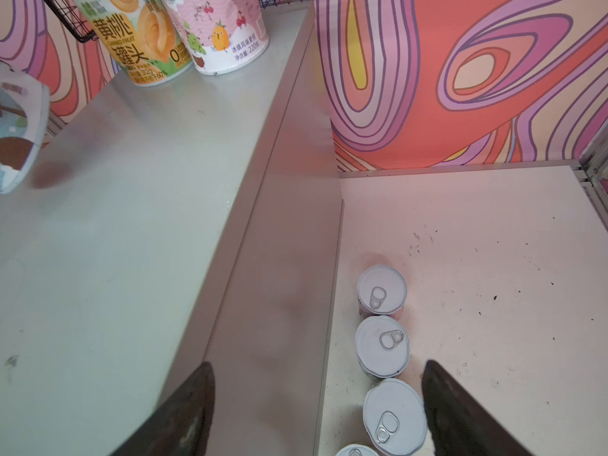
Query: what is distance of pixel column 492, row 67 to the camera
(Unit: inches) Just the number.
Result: 16.9
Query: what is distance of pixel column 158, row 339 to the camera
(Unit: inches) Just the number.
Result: 4.3
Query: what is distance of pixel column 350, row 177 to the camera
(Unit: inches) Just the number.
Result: 24.9
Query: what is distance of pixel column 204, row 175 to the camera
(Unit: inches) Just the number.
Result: 6.4
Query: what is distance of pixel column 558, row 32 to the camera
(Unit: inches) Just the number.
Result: 14.9
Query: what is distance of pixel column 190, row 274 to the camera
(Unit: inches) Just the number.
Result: 4.9
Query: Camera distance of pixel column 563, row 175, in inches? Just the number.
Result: 19.2
